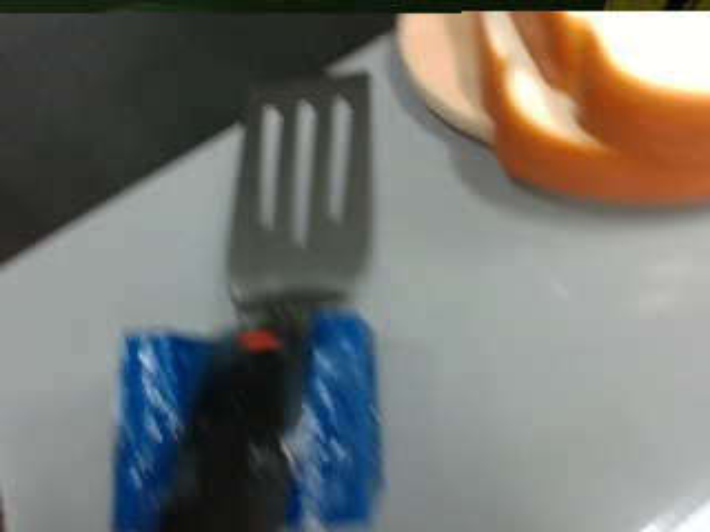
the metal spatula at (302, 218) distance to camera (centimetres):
20.2
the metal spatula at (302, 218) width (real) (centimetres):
4.1
